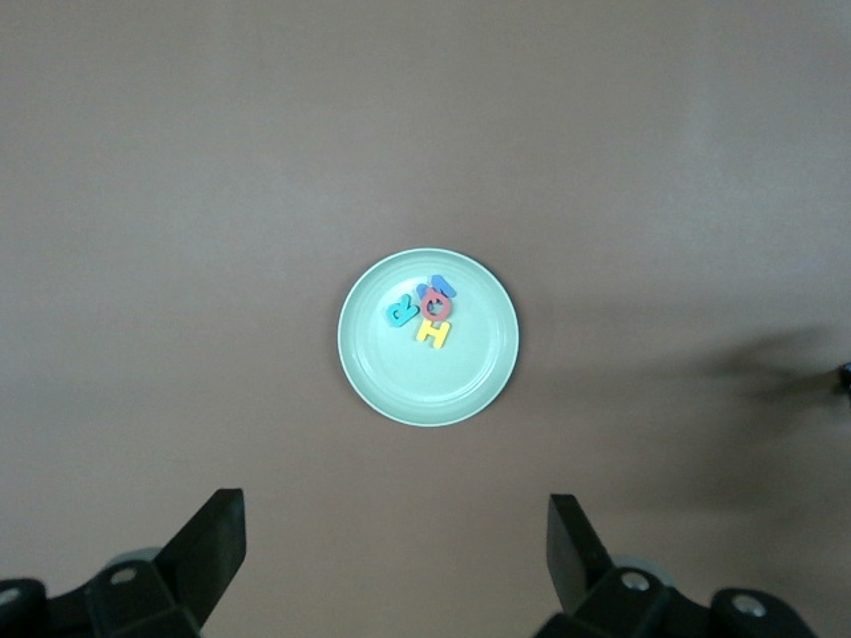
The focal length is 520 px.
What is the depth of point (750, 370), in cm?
58.5
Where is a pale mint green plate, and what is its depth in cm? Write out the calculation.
Location: (427, 386)
Edges: (338, 337), (517, 337)
Size in pixels = 517 − 338 = 179 px
Actual size ≈ 19.9 cm
Depth = focal length × actual size / size in pixels = 520 × 19.9 / 179 = 57.8 cm
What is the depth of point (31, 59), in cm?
57.7
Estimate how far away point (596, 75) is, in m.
0.553
